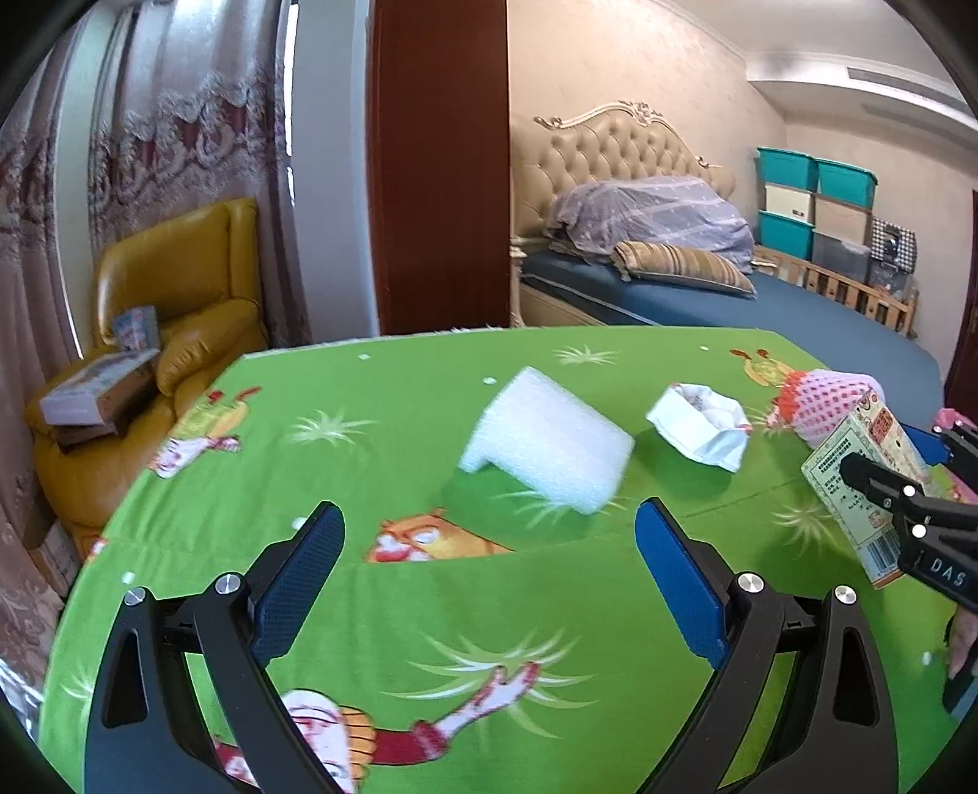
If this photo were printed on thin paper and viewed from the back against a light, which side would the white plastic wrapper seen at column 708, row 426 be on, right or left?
Left.
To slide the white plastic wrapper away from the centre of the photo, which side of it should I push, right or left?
Left.
